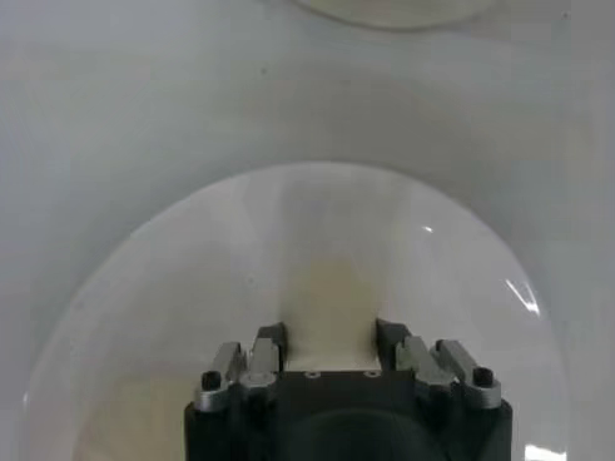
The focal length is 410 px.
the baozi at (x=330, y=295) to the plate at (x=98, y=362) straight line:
0.128 m.
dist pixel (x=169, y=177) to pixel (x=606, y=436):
0.354 m.
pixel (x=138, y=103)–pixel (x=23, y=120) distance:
0.060 m.
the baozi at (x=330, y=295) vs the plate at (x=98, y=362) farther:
The baozi.
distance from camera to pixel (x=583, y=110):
0.301 m.
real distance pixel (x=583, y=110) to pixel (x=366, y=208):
0.195 m.
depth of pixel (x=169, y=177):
0.238 m.
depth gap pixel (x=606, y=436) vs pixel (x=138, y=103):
0.057 m.
